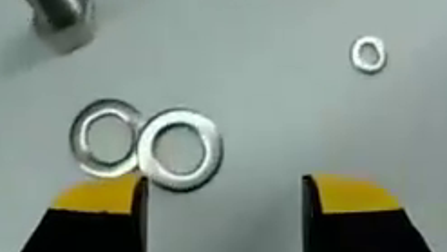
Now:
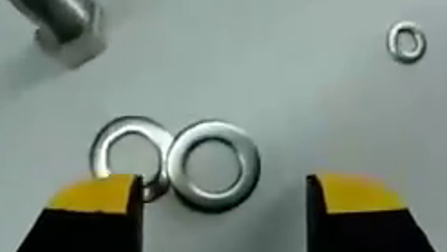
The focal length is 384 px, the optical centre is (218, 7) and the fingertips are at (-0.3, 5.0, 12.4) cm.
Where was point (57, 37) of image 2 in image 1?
[51, 24]
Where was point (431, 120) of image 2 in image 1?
[389, 129]
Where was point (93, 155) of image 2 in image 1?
[73, 134]
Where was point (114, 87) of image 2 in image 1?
[101, 75]
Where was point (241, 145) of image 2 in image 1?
[207, 133]
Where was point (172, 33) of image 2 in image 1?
[155, 30]
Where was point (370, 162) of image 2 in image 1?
[330, 161]
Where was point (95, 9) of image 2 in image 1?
[87, 3]
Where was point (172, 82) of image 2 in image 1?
[154, 73]
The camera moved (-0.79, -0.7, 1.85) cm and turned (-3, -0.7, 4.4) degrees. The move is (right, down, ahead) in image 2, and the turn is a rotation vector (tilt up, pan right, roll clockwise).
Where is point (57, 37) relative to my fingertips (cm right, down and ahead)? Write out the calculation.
Match in image 1: (51, 24)
Lens distortion: large, but it has little effect on this depth
Corrected for the turn = (51, 24) rotated by (3, 0.7, -4.4) degrees = (58, 16)
Shift in y = 16 − 37 = -21 px
Pixels from centre = 16 − 7 = 9 px
Depth = (focal length × move down − pixels from centre × move ahead) ÷ shift = (384 × (-0.7) − 9 × 1.85) ÷ (-21) = (-268.8 − 16.65) ÷ (-21) = -285.45 ÷ (-21) = 13.6 cm
Right of the camera ≈ -6.1 cm
Down from the camera ≈ 1.1 cm
Offset = (right, down, depth) − fingertips = (-6.1, 1.1, 13.6) − (-0.3, 5.0, 12.4) = (-5.8, -3.9, 1.2) cm
Between the fingers? no
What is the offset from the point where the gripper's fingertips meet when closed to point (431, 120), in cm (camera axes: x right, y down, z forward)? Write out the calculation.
Match in image 1: (389, 129)
Lens distortion: too large to triangulate
Depth by eye ≈ 14.5 cm
Right of the camera ≈ 9.4 cm
Down from the camera ≈ 5.0 cm
Offset = (right, down, depth) − fingertips = (9.4, 5.0, 14.5) − (-0.3, 5.0, 12.4) = (9.7, 0.0, 2.1) cm
Between the fingers? no
